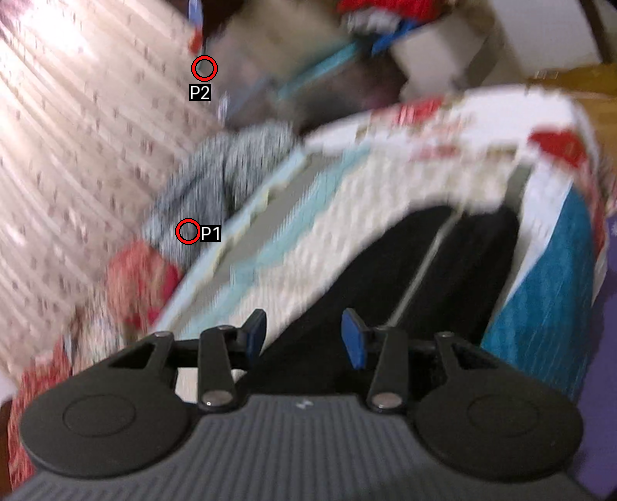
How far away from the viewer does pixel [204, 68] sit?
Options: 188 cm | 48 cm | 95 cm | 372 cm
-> 95 cm
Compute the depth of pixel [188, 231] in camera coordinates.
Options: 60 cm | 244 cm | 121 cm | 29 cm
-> 60 cm
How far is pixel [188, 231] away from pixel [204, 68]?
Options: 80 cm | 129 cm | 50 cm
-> 80 cm
